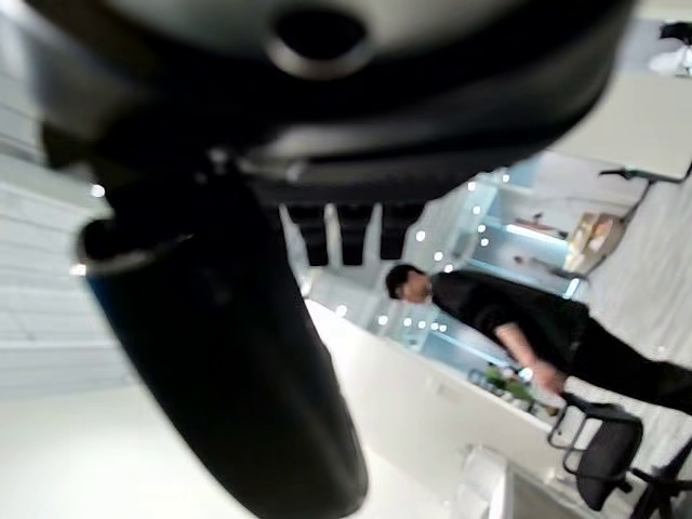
Input: How far away does the point at (230, 152) sit from the point where this was shot in cm?
Output: 6.5cm from the camera.
Input: What's the camera's distance to the point at (361, 197) in cm?
Output: It's about 7.5cm away.
Input: What is the true 3D distance from the point at (149, 258) to the point at (230, 152) in cm?
Output: ~2.7cm
Input: How far away does the point at (428, 191) sit from the point where this was shot in cm?
Output: I'd estimate 7.5cm.
Input: What depth does the camera see the point at (149, 258) at in cm?
Output: It's about 6.6cm away.
